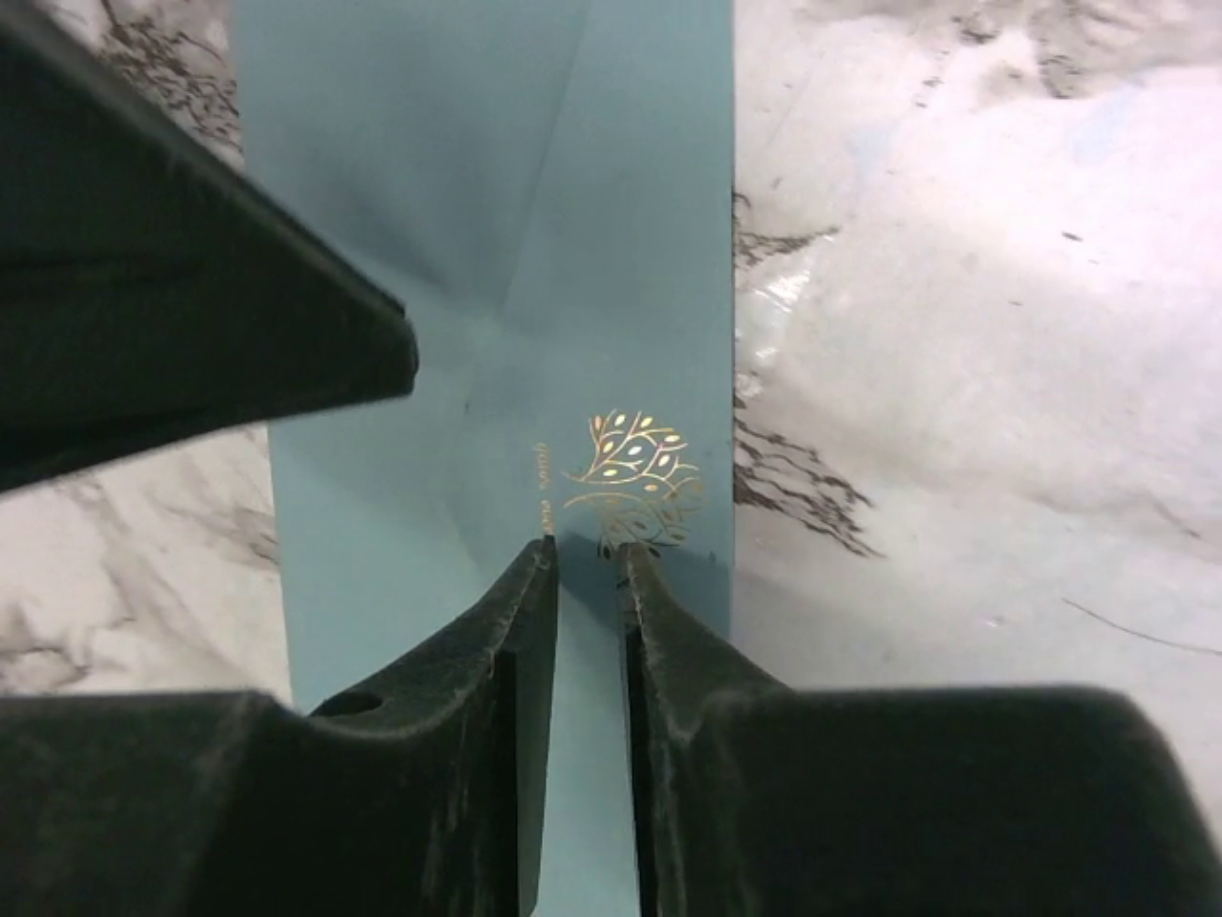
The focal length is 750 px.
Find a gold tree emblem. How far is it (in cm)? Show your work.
Location: (646, 495)
Endpoints: (604, 557), (662, 426)
Size in pixels = √((662 − 604)² + (557 − 426)²) = 143 px
True size ≈ 3.0 cm
Depth = focal length × true size / size in pixels = 750 × 3.0 / 143 = 15.7 cm
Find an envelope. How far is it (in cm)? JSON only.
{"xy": [520, 163], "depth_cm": 14.9}
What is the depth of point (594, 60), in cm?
14.1
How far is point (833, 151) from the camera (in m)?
0.130
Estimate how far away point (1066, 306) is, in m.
0.122
